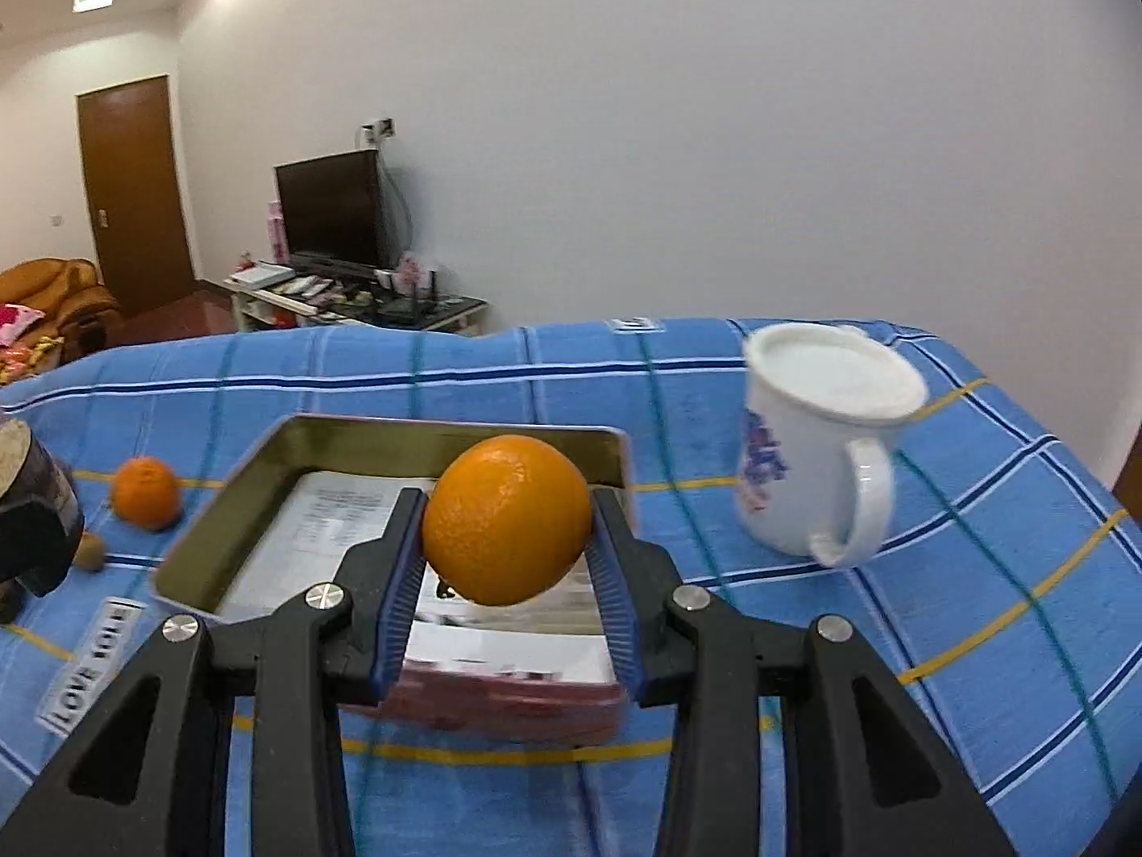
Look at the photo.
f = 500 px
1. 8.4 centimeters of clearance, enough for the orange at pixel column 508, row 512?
yes
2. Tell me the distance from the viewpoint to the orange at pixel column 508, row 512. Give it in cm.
10 centimeters
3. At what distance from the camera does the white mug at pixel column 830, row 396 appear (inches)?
7 inches
